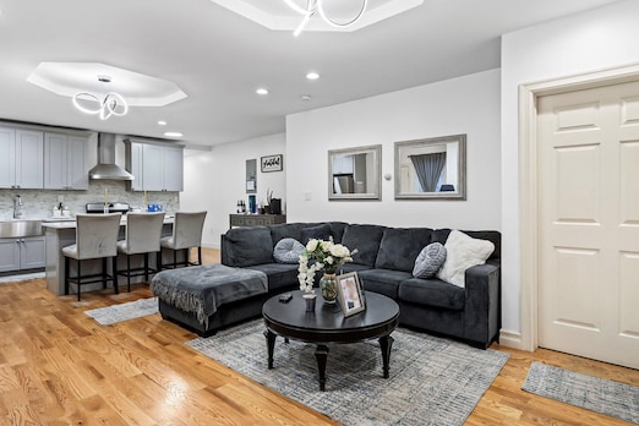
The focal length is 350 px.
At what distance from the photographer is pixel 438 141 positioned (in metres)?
4.01

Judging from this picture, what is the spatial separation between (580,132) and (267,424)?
299cm

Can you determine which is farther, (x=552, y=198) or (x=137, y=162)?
(x=137, y=162)

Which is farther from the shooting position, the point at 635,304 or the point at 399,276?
the point at 399,276

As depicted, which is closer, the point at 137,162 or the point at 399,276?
the point at 399,276

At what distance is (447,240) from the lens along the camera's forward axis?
348 cm

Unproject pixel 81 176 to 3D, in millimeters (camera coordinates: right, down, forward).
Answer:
(-4430, -675, 6600)

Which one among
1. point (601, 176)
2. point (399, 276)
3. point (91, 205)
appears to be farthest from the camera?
point (91, 205)

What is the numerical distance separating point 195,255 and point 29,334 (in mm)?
4518

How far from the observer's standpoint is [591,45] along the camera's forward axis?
99.7 inches

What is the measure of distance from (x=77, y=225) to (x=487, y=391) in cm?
441

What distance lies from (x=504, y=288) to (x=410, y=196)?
1.58 m

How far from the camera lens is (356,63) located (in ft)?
11.4

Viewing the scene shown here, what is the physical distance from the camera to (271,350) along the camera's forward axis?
2.53 m

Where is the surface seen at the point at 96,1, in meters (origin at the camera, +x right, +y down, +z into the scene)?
(-1.53, -1.44, 2.40)

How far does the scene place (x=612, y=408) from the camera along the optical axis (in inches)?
81.8

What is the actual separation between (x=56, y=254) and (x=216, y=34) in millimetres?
3638

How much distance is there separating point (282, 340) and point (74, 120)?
535cm

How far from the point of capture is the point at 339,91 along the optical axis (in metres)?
4.38

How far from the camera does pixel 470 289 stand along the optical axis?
2854 millimetres

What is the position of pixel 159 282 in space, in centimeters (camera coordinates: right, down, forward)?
(-155, 67, 346)

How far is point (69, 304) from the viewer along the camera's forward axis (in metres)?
4.23

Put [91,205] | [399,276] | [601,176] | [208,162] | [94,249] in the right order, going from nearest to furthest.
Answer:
[601,176] < [399,276] < [94,249] < [91,205] < [208,162]
